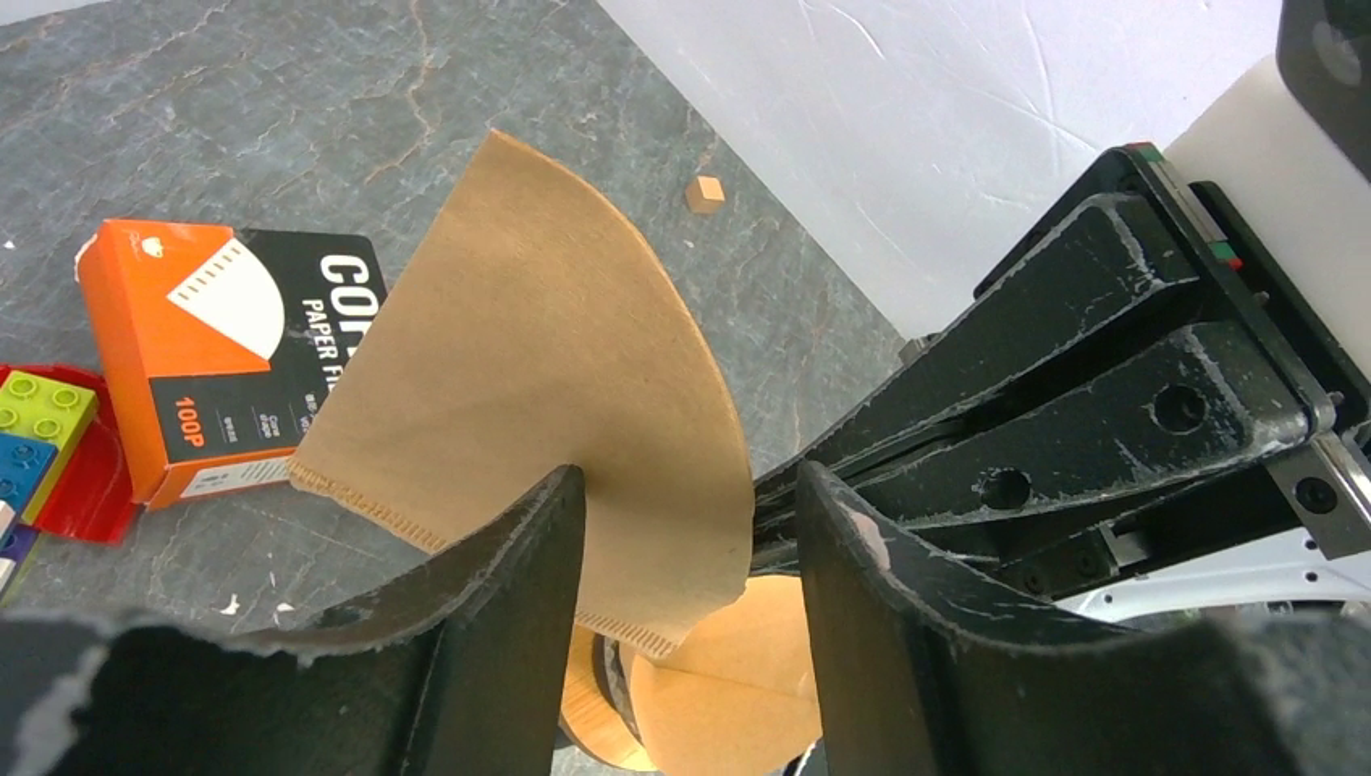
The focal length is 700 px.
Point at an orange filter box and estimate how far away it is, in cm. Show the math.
Position in the image: (230, 311)
Edges: (218, 225), (274, 481)
Span in pixels = sqrt((274 - 218)**2 + (481 - 225)**2) = 262 px
Real span ~ 14.0 cm
Distance = focal length * real span / span in pixels = 700 * 14.0 / 262 = 37.4 cm
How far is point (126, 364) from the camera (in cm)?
32.5
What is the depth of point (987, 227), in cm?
70.4
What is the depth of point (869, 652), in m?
0.084
